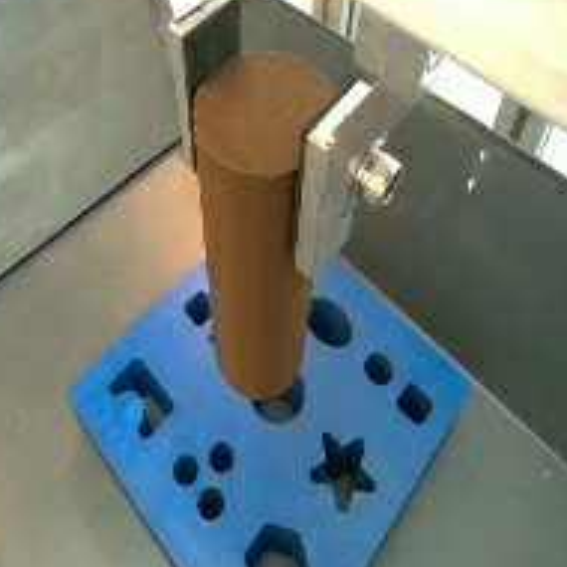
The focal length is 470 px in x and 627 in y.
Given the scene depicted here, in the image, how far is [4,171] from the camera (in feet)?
1.517

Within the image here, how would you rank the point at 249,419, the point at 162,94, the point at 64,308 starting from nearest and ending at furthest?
the point at 249,419 < the point at 64,308 < the point at 162,94

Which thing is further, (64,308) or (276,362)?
(64,308)

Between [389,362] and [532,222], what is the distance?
130 mm

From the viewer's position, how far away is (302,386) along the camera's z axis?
0.370m

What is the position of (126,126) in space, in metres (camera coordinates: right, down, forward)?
(-0.184, -0.138, 0.531)

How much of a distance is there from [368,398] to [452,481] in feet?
0.304

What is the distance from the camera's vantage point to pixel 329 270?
0.421 metres

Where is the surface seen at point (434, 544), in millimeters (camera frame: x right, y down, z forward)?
(114, 149, 363)

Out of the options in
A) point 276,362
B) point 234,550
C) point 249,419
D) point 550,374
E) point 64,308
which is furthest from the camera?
point 64,308

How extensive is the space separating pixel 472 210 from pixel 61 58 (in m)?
0.440

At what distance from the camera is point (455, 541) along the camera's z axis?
365mm

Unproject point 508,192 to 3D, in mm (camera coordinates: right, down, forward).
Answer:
(169, -52, 369)

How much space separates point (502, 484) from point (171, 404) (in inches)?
10.58

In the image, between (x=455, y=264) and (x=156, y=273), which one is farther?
(x=156, y=273)

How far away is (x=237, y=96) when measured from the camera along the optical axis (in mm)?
129

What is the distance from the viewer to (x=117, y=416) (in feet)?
1.125

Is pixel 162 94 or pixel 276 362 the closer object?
pixel 276 362

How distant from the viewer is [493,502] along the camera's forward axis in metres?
0.381

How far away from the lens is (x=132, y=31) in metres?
0.542

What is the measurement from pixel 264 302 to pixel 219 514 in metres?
0.232

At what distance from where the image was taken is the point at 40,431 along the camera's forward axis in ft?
1.260

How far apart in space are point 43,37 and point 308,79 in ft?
1.565
